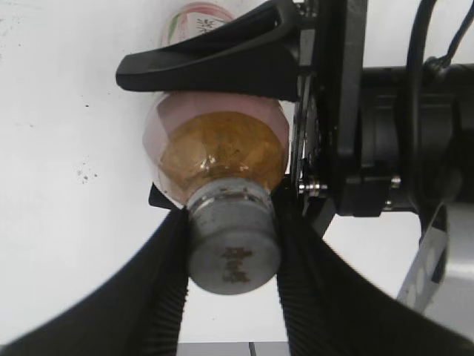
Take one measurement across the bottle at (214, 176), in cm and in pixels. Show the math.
True span ≈ 7.1 cm
Opposite edges: (210, 290), (217, 92)
Apparent span = √((217 - 210)² + (290 - 92)²) = 198 px
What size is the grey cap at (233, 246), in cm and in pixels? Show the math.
True span ≈ 3.5 cm
Opposite edges: (233, 178), (234, 294)
Apparent span = √((234 - 233)² + (294 - 178)²) = 116 px
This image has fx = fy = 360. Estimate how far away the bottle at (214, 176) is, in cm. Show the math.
Distance from the camera = focal length × true span / apparent span = 360 × 7.1 / 198 = 12.9 cm
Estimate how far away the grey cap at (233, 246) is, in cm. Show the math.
Distance from the camera = focal length × true span / apparent span = 360 × 3.5 / 116 = 10.9 cm
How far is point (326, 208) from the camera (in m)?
0.165
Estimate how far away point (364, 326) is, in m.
0.063
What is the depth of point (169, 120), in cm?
13.9
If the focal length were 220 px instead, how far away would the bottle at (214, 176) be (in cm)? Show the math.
Distance from the camera = focal length × true span / apparent span = 220 × 7.1 / 198 = 7.9 cm
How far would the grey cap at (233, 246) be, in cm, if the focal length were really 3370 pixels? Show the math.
Distance from the camera = focal length × true span / apparent span = 3370 × 3.5 / 116 = 101.7 cm
